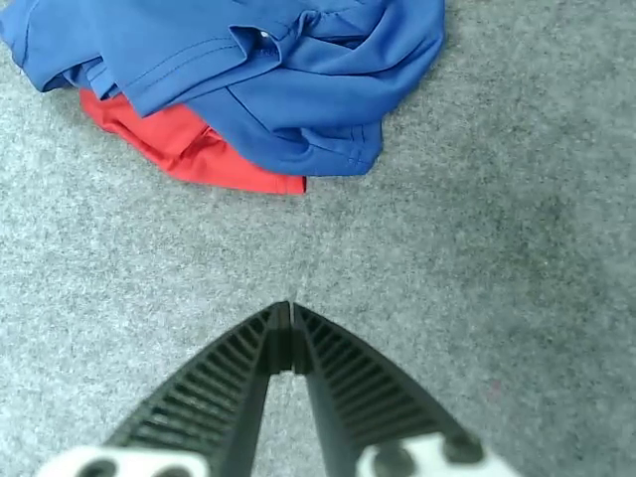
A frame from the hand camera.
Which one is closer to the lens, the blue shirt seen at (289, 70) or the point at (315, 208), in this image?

the blue shirt seen at (289, 70)

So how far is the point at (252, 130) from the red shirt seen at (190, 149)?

5.4 centimetres

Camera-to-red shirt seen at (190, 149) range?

27.5 centimetres

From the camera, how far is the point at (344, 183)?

27.9 centimetres

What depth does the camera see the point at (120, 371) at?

28.2 centimetres

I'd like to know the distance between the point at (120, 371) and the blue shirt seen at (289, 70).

20.8 centimetres

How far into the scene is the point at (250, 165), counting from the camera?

27.1 centimetres

